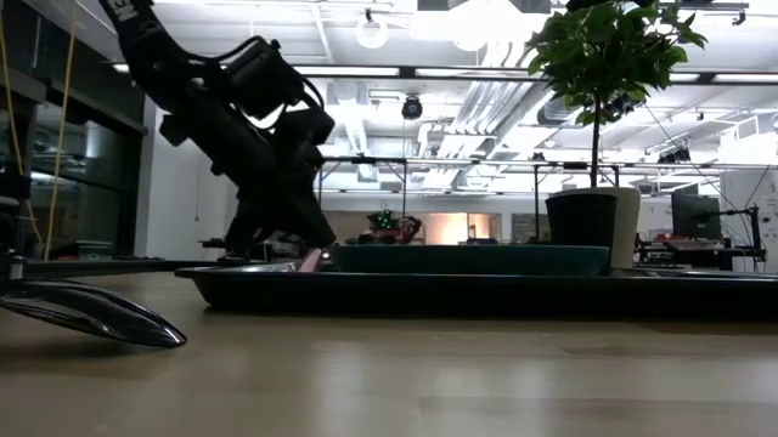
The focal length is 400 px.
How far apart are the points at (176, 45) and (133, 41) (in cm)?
4.3
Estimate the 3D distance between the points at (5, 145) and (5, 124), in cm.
2.1
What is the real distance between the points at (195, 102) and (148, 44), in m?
0.070
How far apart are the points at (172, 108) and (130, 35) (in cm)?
8.1
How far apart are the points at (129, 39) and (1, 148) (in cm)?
17.0
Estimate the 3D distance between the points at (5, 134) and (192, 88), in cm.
19.6
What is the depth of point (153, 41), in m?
0.420
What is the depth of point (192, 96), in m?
0.439
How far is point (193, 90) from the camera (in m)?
0.432
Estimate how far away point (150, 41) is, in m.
0.420
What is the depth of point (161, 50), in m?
0.421
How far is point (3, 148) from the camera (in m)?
0.409
